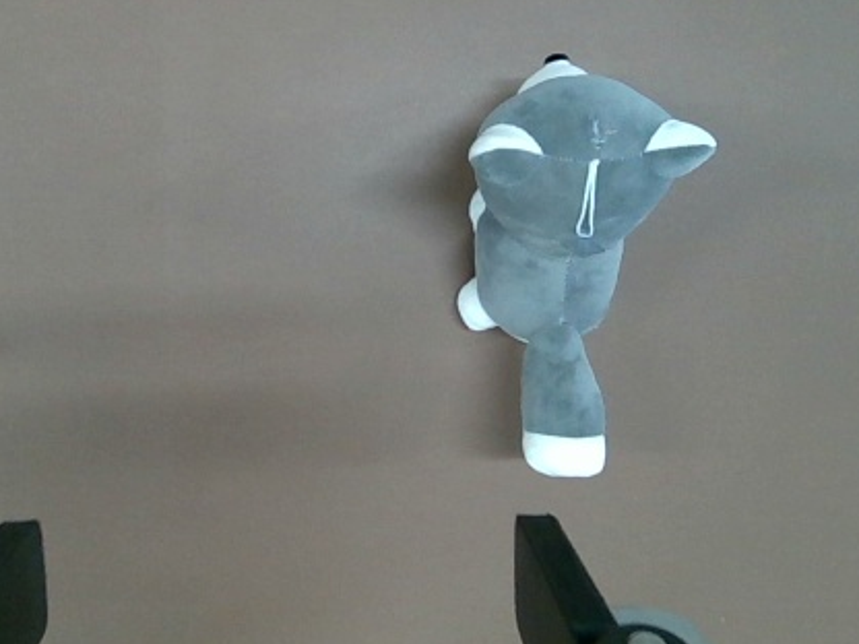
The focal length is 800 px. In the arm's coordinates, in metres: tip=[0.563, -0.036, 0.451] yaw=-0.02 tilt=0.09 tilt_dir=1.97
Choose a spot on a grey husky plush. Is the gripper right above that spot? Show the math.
Grey husky plush: pixel (579, 153)
Spot straight below the gripper: (335, 295)
Gap right in the image ~ 0.143 m
Gap up in the image ~ 0.096 m
Image right, in the arm's axes = (cos(yaw), sin(yaw)) = (cos(-0.02), sin(-0.02)) = (1.000, -0.020)
Image up, in the arm's axes = (-sin(yaw), cos(yaw)) = (0.020, 1.000)
Move = gap right * image right + gap up * image up = 0.143 * (1.000, -0.020) + 0.096 * (0.020, 1.000) = (0.145, 0.093) m
New position = tip + move = (0.563, -0.036) + (0.145, 0.093) = (0.708, 0.057) m
Length of the move = sqrt(0.145**2 + 0.093**2) = 0.172 m
Lined up (within 0.02 m)? 0.172 >= 0.02, so no
